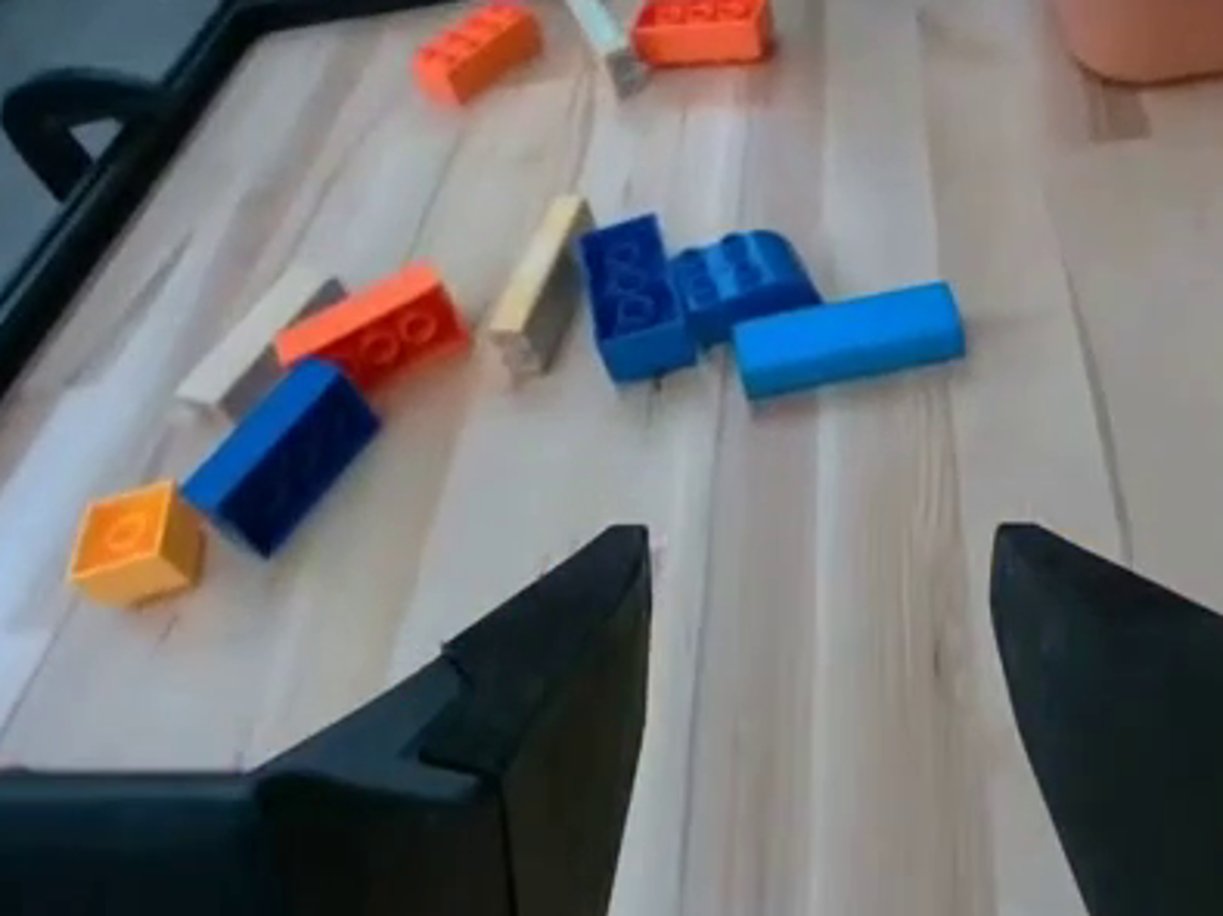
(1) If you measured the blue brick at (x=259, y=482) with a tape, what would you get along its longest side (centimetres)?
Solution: 6.4 centimetres
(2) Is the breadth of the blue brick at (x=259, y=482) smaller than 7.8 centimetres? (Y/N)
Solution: Y
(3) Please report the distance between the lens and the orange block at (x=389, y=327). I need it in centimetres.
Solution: 37.8 centimetres
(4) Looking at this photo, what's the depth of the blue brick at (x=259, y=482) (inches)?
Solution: 13.2 inches
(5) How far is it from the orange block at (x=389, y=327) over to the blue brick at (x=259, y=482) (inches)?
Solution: 3.0 inches
